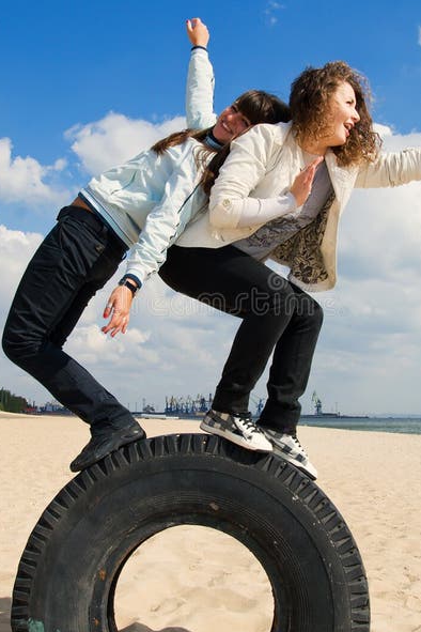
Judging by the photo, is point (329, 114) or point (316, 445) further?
point (316, 445)

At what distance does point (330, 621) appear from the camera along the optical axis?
293cm

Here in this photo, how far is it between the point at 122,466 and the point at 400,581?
3.20m

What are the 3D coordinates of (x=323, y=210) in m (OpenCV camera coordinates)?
(0.60, -0.56, 3.52)

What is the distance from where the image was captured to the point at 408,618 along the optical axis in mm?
4308

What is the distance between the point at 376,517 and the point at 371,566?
3128 millimetres

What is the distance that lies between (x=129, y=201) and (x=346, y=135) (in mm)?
1164

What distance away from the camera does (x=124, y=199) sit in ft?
11.0

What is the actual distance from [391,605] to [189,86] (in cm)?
364

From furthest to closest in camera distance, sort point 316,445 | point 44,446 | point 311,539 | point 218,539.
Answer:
point 316,445 → point 44,446 → point 218,539 → point 311,539

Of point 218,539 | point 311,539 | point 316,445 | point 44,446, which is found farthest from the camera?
point 316,445

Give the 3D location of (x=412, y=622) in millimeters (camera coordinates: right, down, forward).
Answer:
(1261, 1905, 4222)

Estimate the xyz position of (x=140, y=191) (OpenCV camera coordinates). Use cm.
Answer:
(-35, -63, 339)

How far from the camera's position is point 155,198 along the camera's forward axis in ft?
11.2

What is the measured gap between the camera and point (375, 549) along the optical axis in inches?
259

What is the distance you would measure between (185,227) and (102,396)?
3.05 feet

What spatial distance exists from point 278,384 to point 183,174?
1.13 metres

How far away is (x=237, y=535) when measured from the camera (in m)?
3.12

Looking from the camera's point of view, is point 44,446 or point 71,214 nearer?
point 71,214

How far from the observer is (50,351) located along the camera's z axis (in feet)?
11.0

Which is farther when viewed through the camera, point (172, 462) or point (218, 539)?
point (218, 539)

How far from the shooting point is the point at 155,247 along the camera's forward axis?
3067 millimetres

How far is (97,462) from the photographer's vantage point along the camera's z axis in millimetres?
3129
